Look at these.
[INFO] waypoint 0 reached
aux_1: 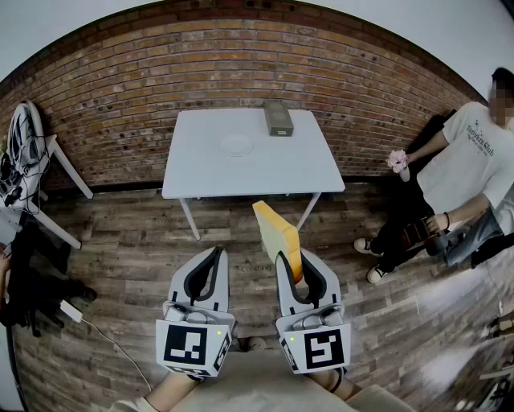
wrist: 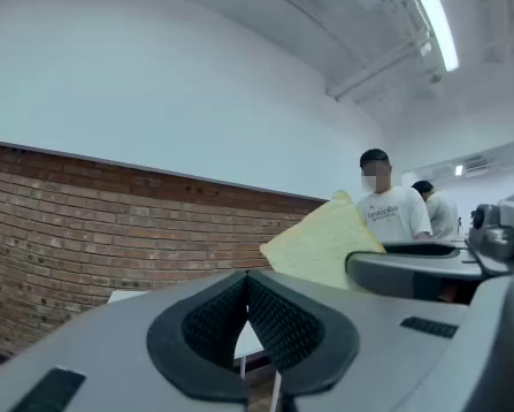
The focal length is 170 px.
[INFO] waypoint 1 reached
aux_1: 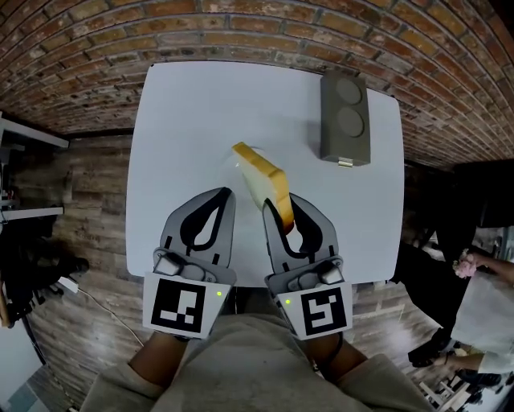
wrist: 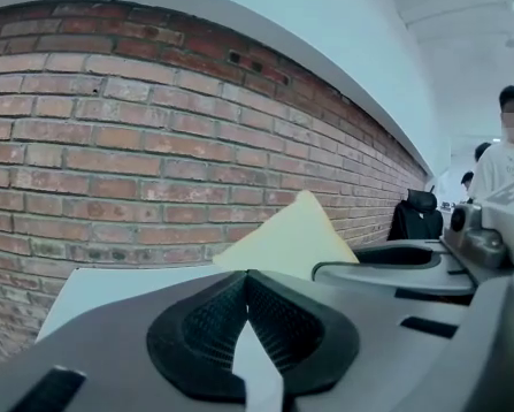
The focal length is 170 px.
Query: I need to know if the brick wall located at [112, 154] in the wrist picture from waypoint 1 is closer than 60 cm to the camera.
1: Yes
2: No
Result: 1
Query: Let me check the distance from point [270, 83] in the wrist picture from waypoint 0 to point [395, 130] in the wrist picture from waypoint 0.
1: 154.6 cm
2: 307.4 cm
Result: 2
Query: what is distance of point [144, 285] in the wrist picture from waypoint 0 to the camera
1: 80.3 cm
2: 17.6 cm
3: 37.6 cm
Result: 1
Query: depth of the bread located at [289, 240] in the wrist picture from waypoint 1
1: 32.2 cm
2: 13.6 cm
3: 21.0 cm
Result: 2
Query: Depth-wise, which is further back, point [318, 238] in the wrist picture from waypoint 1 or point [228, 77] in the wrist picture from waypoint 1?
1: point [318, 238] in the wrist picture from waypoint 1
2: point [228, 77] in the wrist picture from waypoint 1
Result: 2
